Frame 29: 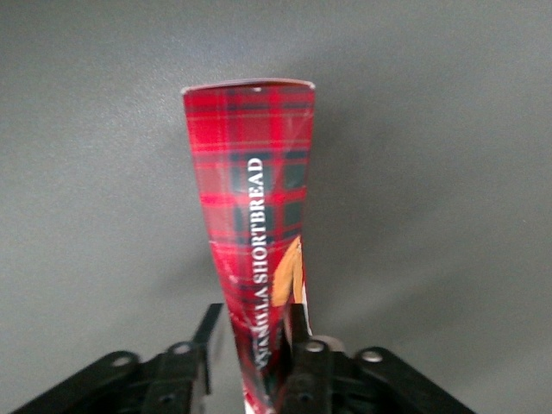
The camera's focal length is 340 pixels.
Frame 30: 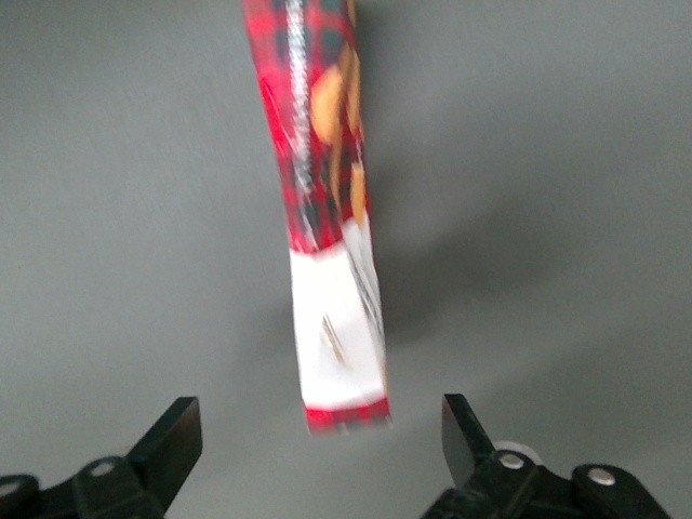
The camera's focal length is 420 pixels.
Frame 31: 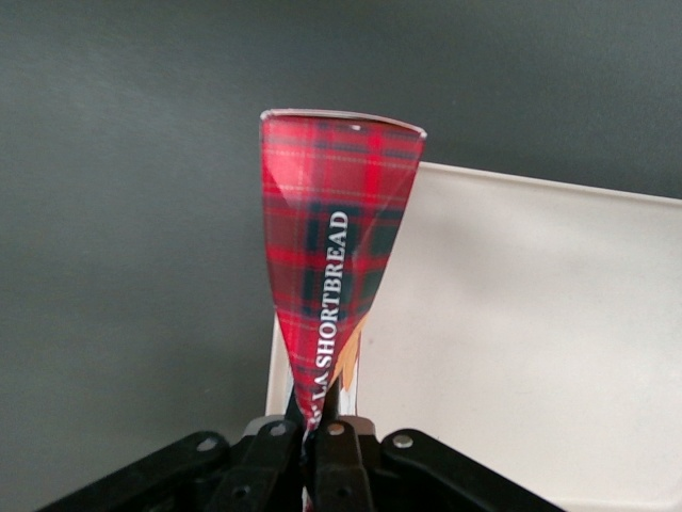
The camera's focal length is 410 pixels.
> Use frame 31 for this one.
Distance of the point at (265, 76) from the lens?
About 25.5 cm.
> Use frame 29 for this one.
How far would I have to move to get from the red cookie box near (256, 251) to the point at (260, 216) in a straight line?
About 1.2 cm.
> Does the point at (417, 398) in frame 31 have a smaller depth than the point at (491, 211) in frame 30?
No.
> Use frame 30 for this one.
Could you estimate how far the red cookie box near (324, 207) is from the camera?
About 16.6 cm.
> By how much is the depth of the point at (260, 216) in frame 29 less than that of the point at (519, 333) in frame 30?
19.7 cm.
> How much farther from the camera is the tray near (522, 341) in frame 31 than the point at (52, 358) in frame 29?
7.7 cm.
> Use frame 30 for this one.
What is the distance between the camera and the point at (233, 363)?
About 30.3 cm.
